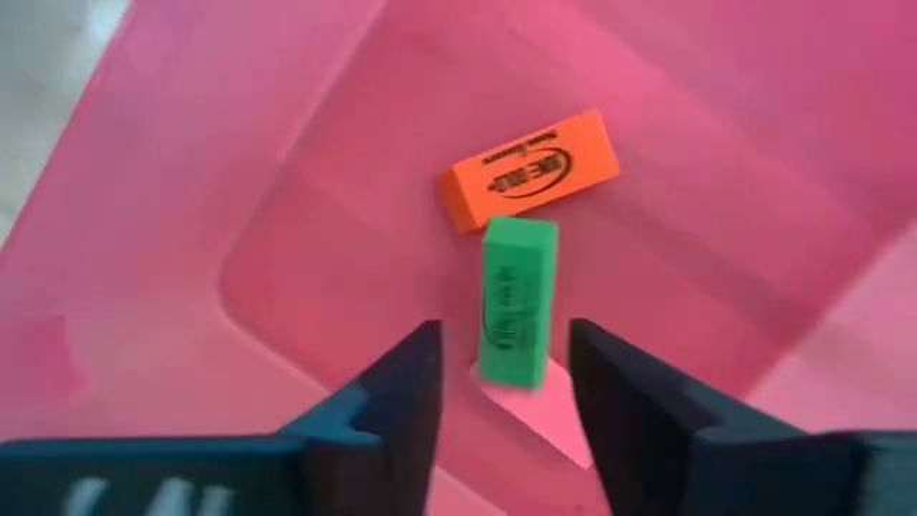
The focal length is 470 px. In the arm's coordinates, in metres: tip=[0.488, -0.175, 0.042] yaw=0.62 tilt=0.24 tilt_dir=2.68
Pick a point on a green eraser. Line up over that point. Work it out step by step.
Green eraser: at (520, 241)
Going straight down, the gripper lands at: (514, 316)
Gap right in the picture ≈ 0.001 m
Gap up in the picture ≈ 0.020 m
Picture right, in the arm's axes = (cos(yaw), sin(yaw)) = (cos(0.62), sin(0.62)) = (0.814, 0.581)
Picture up, in the arm's axes = (-sin(yaw), cos(yaw)) = (-0.581, 0.814)
Move = gap right * picture right + gap up * picture up = 0.001 * (0.814, 0.581) + 0.020 * (-0.581, 0.814) = (-0.011, 0.017) m
New position = tip + move = (0.488, -0.175) + (-0.011, 0.017) = (0.477, -0.158) m
Distance to move = sqrt((-0.011)^2 + 0.017^2) = 0.02025 m
Lined up already (within 0.02 m)? 0.02025 >= 0.02, so no
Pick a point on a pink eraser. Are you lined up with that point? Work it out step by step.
Pink eraser: at (542, 407)
Going straight down, the gripper lands at: (514, 316)
Gap right in the picture ≈ 0.009 m
Gap up in the picture ≈ -0.035 m
Picture right, in the arm's axes = (cos(yaw), sin(yaw)) = (cos(0.62), sin(0.62)) = (0.814, 0.581)
Picture up, in the arm's axes = (-sin(yaw), cos(yaw)) = (-0.581, 0.814)
Move = gap right * picture right + gap up * picture up = 0.009 * (0.814, 0.581) + (-0.035) * (-0.581, 0.814) = (0.028, -0.023) m
New position = tip + move = (0.488, -0.175) + (0.028, -0.023) = (0.516, -0.198) m
Distance to move = sqrt(0.028^2 + (-0.023)^2) = 0.036 m
Lined up (within 0.02 m)? 0.036 >= 0.02, so no
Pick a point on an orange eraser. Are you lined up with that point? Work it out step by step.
Orange eraser: at (559, 159)
Going straight down, the gripper lands at: (514, 316)
Gap right in the picture ≈ 0.012 m
Gap up in the picture ≈ 0.043 m
Picture right, in the arm's axes = (cos(yaw), sin(yaw)) = (cos(0.62), sin(0.62)) = (0.814, 0.581)
Picture up, in the arm's axes = (-sin(yaw), cos(yaw)) = (-0.581, 0.814)
Move = gap right * picture right + gap up * picture up = 0.012 * (0.814, 0.581) + 0.043 * (-0.581, 0.814) = (-0.015, 0.042) m
New position = tip + move = (0.488, -0.175) + (-0.015, 0.042) = (0.473, -0.133) m
Distance to move = sqrt((-0.015)^2 + 0.042^2) = 0.045 m
Lined up (within 0.02 m)? 0.045 >= 0.02, so no
